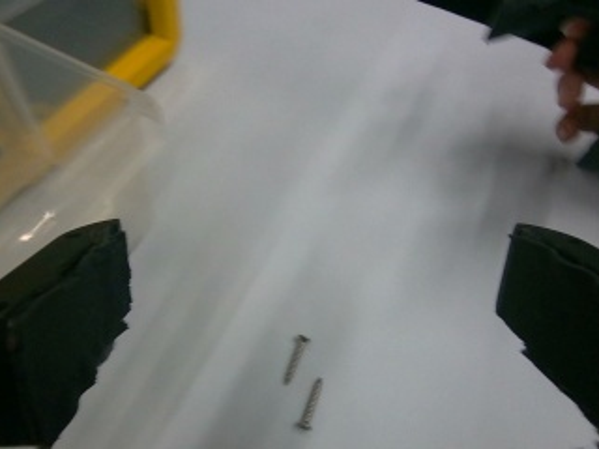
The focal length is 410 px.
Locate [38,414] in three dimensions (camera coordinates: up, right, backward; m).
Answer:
(-0.029, -0.040, -0.059)

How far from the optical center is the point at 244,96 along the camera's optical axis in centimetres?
29.4

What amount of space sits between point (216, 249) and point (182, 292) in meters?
0.031

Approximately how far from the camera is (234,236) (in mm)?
233

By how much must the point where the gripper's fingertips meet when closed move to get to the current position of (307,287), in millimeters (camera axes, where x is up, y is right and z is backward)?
(-27, 2, -111)

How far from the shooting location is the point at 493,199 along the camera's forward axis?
281 millimetres

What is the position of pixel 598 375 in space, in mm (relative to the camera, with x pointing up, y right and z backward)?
(-25, 50, -71)

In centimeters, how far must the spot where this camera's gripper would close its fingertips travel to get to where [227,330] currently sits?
10.9

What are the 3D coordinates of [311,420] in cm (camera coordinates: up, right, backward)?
(-9.1, 0.5, -19.0)

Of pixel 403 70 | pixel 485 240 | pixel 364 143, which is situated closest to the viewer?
pixel 485 240

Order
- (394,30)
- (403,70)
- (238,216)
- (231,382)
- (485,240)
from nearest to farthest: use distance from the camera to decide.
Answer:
(231,382) < (238,216) < (485,240) < (403,70) < (394,30)

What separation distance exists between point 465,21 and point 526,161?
0.172m

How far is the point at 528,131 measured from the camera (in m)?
0.321

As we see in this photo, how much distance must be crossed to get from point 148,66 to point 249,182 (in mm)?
108

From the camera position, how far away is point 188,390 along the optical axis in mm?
186

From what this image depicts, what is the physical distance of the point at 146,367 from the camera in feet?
0.616

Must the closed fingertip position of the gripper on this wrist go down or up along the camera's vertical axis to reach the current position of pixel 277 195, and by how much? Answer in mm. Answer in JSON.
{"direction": "up", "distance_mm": 26}

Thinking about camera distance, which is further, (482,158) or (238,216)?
(482,158)

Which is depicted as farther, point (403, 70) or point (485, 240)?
point (403, 70)

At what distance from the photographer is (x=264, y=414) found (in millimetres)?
187

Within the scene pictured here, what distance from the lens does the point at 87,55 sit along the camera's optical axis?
0.754ft

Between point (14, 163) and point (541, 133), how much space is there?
0.355 meters

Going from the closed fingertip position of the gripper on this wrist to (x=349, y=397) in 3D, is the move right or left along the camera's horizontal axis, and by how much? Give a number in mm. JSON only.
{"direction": "right", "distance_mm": 21}

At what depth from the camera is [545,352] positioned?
8.2 centimetres

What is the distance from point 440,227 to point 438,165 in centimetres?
5.2

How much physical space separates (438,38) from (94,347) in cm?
39.1

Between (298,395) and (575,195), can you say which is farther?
(575,195)
